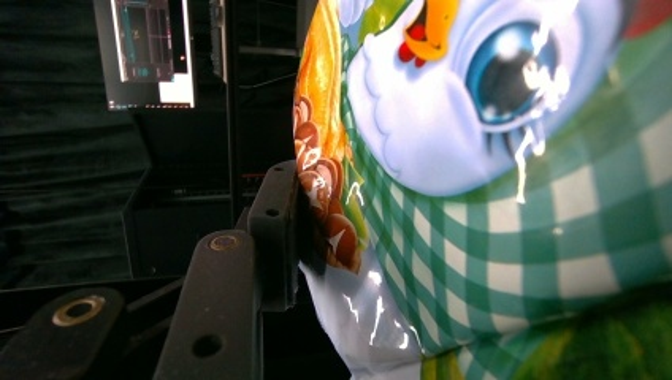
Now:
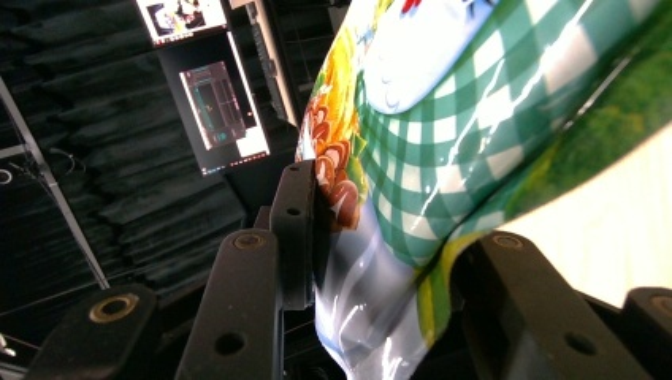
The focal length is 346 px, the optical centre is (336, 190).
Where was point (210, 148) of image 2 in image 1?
[125, 80]
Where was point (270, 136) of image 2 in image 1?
[199, 90]
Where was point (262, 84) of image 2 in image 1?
[204, 31]
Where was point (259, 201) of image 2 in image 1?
[171, 155]
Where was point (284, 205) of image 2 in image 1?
on the gripper
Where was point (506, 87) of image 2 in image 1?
moved
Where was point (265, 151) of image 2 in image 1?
[189, 103]
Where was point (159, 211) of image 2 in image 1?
[45, 135]
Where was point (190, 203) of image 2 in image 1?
[89, 137]
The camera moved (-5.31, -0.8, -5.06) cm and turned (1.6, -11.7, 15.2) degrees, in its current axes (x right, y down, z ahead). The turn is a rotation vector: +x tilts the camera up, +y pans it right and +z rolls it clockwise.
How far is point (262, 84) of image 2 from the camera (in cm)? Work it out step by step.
In image 1: (204, 31)
Lens distortion: small
Without the rotation = (204, 31) rotated by (-1.6, 11.7, -15.2) degrees = (248, 80)
Shift in x = 248 − 262 = -14 px
Pixels from centre = 248 − 336 = -88 px
Depth = (focal length × move right − pixels from centre × move ahead) ÷ shift = (346 × (-5.31) − (-88) × (-5.06)) ÷ (-14) = (-1837.26 − 445.28) ÷ (-14) = -2282.54 ÷ (-14) = 163.0 cm
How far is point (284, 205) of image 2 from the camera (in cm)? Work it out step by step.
In image 1: it moves with the camera, so can't triangulate
Depth ≈ 8.8 cm
